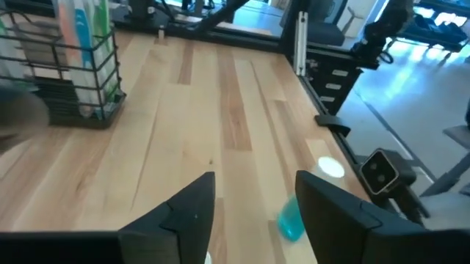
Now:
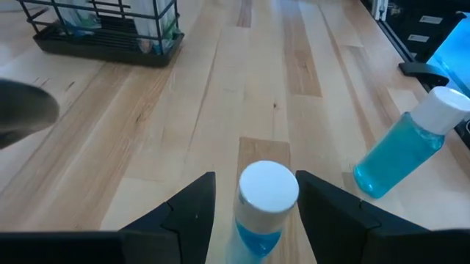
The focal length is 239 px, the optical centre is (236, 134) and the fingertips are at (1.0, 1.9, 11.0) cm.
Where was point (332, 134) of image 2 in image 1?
[260, 186]
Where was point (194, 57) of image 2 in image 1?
[136, 117]
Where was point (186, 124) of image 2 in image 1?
[128, 188]
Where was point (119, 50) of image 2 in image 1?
[57, 114]
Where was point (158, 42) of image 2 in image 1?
[99, 108]
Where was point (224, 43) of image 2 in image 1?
[165, 101]
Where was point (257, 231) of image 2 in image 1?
out of view
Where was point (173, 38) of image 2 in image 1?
[115, 101]
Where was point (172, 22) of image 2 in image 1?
[114, 86]
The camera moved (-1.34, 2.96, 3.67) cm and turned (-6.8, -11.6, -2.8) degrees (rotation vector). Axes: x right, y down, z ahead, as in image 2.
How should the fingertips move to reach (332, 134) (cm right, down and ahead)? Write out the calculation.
Match in image 1: (260, 186)
Lens distortion: small
Without the rotation = (260, 186) rotated by (6.8, 11.6, 2.8) degrees = (308, 161)
Disparity in y = 161 - 134 = 27 px
Pixels from centre = 161 - 134 = 27 px
Depth = (focal length × move down - pixels from centre × move ahead) / disparity = (239 × 2.96 - 27 × 3.67) / 27 = (707.44 - 99.09) / 27 = 608.35 / 27 = 22.5 cm
Right of the camera = (x - centre x) × depth / focal length = (332 - 236) × 22.5 / 239 = 9.0 cm
Down from the camera = (y - centre y) × depth / focal length = (134 - 134) × 22.5 / 239 = 0.0 cm
Offset = (right, down, depth) - fingertips = (9.0, 0.0, 22.5) - (1.0, 1.9, 11.0) = (8.0, -1.9, 11.5) cm
Is that point where the fingertips would close? no
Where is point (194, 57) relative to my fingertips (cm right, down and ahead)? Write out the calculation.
Match in image 1: (136, 117)
Lens distortion: small
Without the rotation = (136, 117) rotated by (6.8, 11.6, 2.8) degrees = (190, 86)
Disparity in y = 86 - 57 = 29 px
Pixels from centre = 86 - 134 = -48 px
Depth = (focal length × move down - pixels from centre × move ahead) / disparity = (239 × 2.96 - (-48) × 3.67) / 29 = (707.44 - (-176.16)) / 29 = 883.6 / 29 = 30.5 cm
Right of the camera = (x - centre x) × depth / focal length = (194 - 236) × 30.5 / 239 = -5.4 cm
Down from the camera = (y - centre y) × depth / focal length = (57 - 134) × 30.5 / 239 = -9.8 cm
Offset = (right, down, depth) - fingertips = (-5.4, -9.8, 30.5) - (1.0, 1.9, 11.0) = (-6.4, -11.7, 19.5) cm
Is that point where the fingertips would close? no
